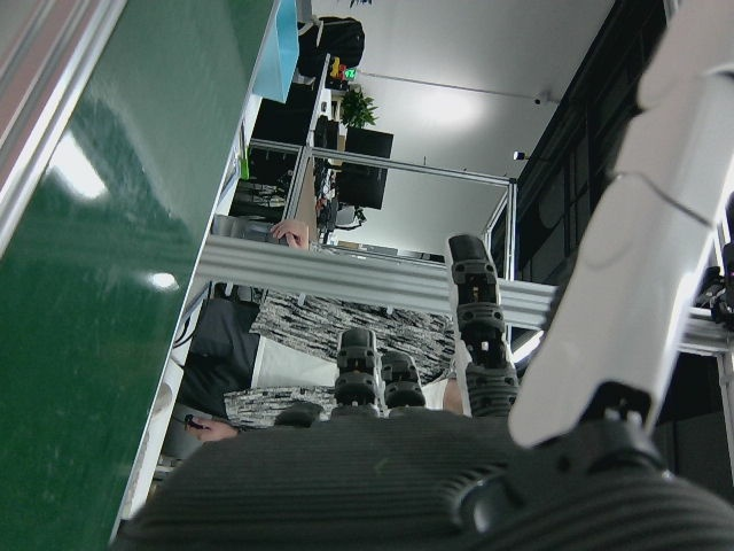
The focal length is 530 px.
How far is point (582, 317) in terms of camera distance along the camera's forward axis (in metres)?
0.10

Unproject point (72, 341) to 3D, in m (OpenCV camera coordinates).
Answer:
(-0.173, 0.036, 0.311)

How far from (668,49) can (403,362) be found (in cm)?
17.1

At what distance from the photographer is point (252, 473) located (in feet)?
0.32

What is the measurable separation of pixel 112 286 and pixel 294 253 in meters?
0.40

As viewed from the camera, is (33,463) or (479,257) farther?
(33,463)

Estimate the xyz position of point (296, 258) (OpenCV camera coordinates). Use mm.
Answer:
(-100, -29, 740)

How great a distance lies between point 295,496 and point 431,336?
1.49 m

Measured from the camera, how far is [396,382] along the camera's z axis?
0.770ft

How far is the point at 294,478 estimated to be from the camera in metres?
0.10

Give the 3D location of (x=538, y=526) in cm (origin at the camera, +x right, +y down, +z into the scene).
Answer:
(2.5, 3.7, 7.9)

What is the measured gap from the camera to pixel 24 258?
256 millimetres

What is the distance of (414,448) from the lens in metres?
0.10

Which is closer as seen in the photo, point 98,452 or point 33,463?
point 33,463

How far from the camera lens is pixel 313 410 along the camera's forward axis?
18.3 centimetres

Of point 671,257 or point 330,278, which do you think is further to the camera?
point 330,278

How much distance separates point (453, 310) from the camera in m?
0.21

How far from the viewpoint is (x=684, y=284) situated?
0.300ft

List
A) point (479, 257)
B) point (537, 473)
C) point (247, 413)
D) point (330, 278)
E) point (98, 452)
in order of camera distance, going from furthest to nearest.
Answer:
point (247, 413)
point (330, 278)
point (98, 452)
point (479, 257)
point (537, 473)

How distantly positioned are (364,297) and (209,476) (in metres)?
0.61

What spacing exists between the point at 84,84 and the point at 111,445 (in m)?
0.25

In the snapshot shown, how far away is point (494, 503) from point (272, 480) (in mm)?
39

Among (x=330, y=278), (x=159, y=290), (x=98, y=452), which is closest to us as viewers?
(x=98, y=452)
